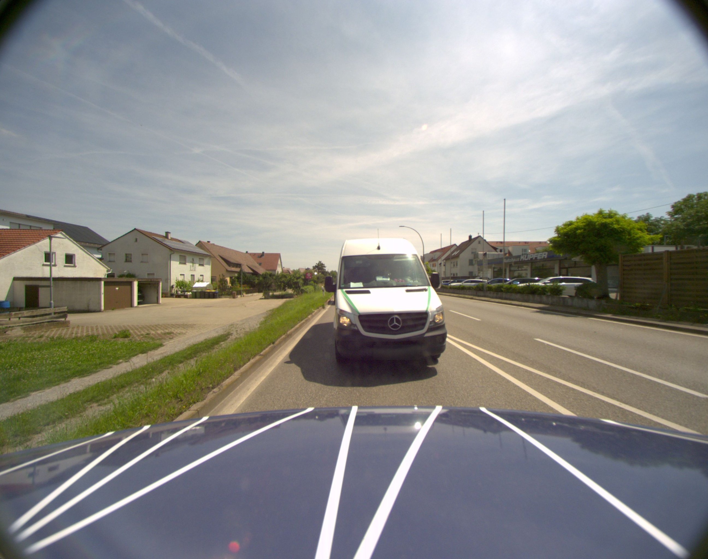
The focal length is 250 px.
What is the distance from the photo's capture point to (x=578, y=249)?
11.1 metres

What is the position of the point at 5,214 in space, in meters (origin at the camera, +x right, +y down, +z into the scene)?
(-36.46, -7.02, 25.93)

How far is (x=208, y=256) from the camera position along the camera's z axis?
141ft

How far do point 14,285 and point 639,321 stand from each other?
1396 inches

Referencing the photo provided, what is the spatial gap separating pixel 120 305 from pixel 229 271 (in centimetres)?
3208

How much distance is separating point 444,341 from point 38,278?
93.0 feet

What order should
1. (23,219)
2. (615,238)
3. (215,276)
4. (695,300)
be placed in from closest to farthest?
(695,300)
(615,238)
(23,219)
(215,276)

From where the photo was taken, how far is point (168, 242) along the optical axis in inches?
1420

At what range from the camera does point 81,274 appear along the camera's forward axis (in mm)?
22583

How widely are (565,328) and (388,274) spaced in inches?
246

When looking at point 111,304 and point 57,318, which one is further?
point 111,304

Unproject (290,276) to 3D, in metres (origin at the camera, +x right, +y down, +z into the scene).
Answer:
(-8.16, -0.71, 31.40)

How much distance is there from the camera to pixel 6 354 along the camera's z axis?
6.77m

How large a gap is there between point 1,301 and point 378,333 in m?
28.4

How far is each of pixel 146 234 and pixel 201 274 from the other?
967 cm

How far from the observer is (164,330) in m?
10.9

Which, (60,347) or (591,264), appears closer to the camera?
(60,347)

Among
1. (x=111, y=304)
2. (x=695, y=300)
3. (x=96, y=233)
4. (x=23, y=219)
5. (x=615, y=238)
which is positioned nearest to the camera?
(x=695, y=300)

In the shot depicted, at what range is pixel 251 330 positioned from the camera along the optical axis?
10.8 m

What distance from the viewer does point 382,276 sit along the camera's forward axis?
6140mm

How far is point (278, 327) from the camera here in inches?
318

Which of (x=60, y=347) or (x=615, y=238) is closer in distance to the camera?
(x=60, y=347)

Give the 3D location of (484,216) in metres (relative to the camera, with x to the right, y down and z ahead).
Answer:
(10.91, -5.58, 20.96)
